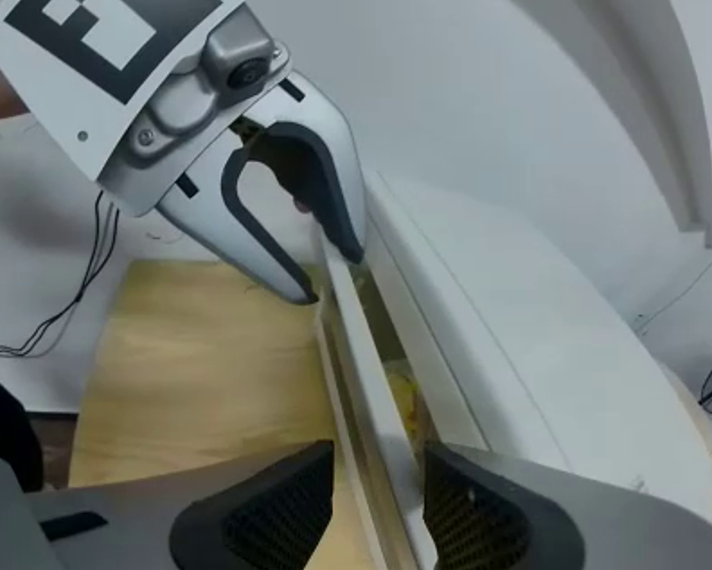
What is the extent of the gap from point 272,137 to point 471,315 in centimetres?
13.6

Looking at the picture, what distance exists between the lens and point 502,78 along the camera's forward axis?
0.38 m

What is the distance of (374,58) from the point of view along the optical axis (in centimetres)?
33.5

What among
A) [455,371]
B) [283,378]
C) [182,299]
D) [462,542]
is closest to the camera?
[462,542]

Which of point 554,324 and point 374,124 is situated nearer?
point 554,324

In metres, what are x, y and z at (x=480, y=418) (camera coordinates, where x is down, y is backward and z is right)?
(0.062, -0.110, 0.058)

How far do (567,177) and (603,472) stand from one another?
73.7 cm

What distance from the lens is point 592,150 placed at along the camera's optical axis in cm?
51.8

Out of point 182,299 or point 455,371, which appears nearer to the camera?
point 455,371

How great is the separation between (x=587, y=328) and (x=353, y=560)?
32.4 cm

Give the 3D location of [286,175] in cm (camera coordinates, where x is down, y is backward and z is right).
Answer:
(-7.1, -16.9, -4.5)

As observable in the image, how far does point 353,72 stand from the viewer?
1.128ft

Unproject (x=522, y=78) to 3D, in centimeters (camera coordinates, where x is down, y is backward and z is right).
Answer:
(-38.3, -38.4, 29.2)

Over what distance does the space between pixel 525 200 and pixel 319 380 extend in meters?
0.62

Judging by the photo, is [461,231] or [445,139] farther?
[445,139]

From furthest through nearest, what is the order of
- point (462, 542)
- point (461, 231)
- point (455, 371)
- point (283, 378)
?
point (283, 378) → point (461, 231) → point (455, 371) → point (462, 542)

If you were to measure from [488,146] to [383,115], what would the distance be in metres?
0.22

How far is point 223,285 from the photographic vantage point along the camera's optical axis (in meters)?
0.46

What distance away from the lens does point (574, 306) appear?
0.16 m

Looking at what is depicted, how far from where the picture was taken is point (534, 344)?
0.407 feet

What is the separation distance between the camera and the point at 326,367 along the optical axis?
0.37 metres

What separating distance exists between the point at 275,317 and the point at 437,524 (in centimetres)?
40.4

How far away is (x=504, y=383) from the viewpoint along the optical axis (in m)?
0.11
